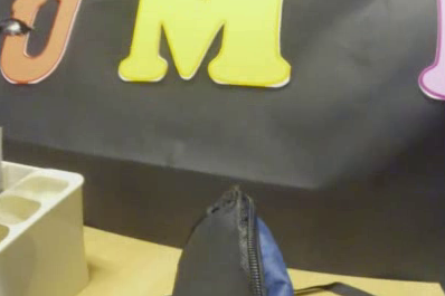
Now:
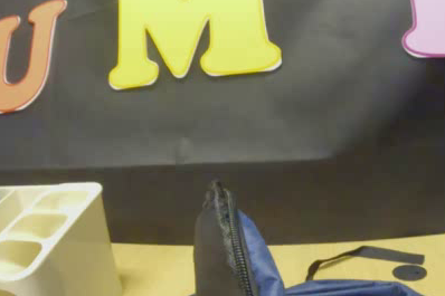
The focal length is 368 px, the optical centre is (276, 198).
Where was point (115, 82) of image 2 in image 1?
[124, 72]
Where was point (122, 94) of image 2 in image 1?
[129, 86]
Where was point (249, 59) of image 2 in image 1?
[258, 72]
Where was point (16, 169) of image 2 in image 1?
[21, 141]
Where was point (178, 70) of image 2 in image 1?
[185, 72]
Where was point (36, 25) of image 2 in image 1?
[62, 2]
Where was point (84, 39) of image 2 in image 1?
[103, 24]
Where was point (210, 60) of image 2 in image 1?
[218, 67]
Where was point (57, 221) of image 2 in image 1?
[32, 208]
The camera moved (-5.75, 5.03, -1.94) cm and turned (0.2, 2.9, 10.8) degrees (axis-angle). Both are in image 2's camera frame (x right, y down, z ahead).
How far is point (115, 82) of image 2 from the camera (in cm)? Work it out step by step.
Match in image 1: (124, 72)
Lens distortion: too large to triangulate
Depth by eye ≈ 64.5 cm
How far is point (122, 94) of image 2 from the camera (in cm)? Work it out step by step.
Match in image 1: (129, 86)
Lens distortion: too large to triangulate
Depth by eye ≈ 64.8 cm
